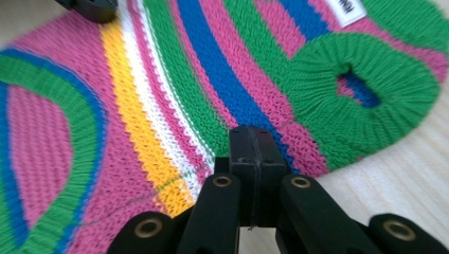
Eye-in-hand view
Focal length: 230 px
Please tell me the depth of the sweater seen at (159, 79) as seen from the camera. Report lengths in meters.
0.140
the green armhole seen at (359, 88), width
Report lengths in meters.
0.064
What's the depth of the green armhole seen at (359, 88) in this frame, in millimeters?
119
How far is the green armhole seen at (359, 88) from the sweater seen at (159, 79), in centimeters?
11.2
